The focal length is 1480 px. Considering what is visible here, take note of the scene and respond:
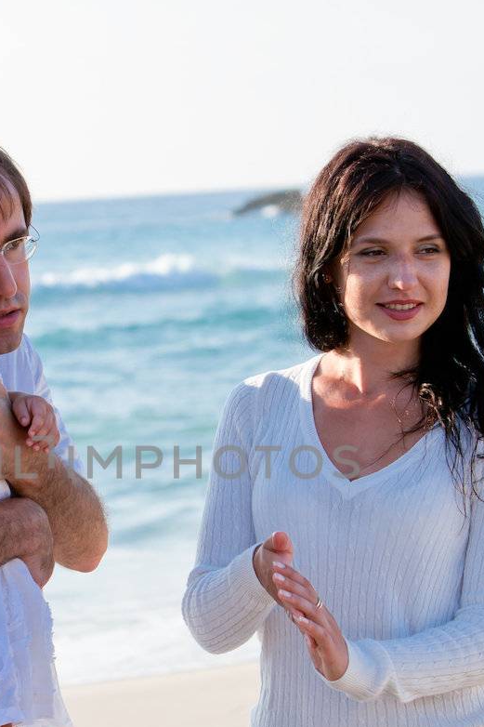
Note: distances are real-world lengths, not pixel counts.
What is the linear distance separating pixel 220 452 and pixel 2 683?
0.68m

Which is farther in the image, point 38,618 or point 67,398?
point 67,398

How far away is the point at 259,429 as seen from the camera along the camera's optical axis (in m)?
2.76

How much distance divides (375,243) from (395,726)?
2.79ft

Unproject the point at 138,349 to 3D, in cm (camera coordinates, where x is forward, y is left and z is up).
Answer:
(2330, 163, 23)

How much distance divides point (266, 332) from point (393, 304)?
22312mm

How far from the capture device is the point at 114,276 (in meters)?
34.4

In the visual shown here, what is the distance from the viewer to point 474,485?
259 centimetres

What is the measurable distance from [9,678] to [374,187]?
109 cm

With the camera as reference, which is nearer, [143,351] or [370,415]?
[370,415]

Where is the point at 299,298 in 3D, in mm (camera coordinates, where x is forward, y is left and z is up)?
(2836, -109, 122)

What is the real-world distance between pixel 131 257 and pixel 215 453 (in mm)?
38663

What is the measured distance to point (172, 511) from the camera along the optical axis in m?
11.6

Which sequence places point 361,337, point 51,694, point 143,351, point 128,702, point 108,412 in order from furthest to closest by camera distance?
point 143,351 > point 108,412 > point 128,702 > point 361,337 > point 51,694

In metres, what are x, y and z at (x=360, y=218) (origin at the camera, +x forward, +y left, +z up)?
(2.69, -0.21, 0.26)

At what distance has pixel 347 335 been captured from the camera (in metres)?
2.82

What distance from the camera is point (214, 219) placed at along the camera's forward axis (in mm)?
59511

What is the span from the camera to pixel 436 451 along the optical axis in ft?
8.62

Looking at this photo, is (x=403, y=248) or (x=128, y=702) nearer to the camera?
(x=403, y=248)

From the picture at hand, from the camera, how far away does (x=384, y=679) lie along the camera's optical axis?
241cm

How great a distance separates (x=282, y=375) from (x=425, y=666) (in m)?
0.67

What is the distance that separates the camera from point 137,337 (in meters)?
24.7

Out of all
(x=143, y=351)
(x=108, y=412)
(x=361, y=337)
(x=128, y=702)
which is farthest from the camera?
(x=143, y=351)
